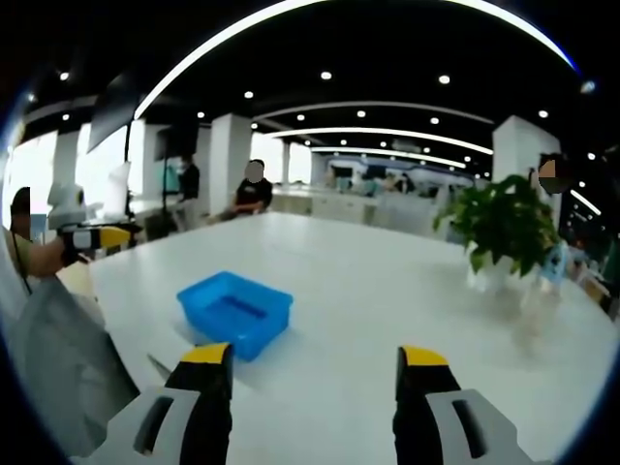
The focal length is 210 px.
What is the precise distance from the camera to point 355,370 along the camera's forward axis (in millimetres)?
239

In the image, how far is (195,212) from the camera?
2231mm

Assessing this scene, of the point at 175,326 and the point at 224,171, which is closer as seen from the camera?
the point at 175,326

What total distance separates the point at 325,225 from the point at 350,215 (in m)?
1.720

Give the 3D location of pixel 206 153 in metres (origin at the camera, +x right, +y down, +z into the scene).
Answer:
(-2.317, -2.045, 3.746)

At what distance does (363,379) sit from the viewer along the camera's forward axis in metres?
0.224

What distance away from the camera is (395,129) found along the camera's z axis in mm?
3773

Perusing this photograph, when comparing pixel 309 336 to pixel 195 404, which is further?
pixel 309 336

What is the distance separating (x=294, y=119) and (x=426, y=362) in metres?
5.040

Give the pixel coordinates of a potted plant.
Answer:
(504, 228)

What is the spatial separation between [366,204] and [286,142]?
11.468ft

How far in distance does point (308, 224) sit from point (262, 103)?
3211mm

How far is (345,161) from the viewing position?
5172mm

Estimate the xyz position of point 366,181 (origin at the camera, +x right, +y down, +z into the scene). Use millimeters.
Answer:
(1388, -1683, 5000)

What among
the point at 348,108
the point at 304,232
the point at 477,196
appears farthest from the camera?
the point at 348,108

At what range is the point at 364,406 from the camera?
0.183 metres

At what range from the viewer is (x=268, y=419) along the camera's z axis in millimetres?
161

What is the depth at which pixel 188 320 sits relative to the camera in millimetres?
294
